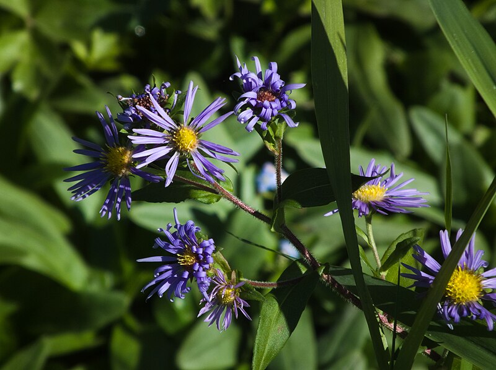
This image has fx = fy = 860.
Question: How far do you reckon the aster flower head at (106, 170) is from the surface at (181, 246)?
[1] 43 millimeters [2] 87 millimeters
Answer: 1

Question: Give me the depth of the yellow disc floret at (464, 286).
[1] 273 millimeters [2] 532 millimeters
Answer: 1

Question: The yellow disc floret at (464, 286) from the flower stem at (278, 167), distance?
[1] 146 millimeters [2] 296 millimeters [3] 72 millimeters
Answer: 3

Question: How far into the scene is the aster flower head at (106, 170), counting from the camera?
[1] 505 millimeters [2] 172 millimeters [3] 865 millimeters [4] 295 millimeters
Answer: 4

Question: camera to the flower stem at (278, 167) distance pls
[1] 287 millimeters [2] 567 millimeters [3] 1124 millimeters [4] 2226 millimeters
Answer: 1

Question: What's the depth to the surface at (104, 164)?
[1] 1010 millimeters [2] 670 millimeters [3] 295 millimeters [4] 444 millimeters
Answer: 3

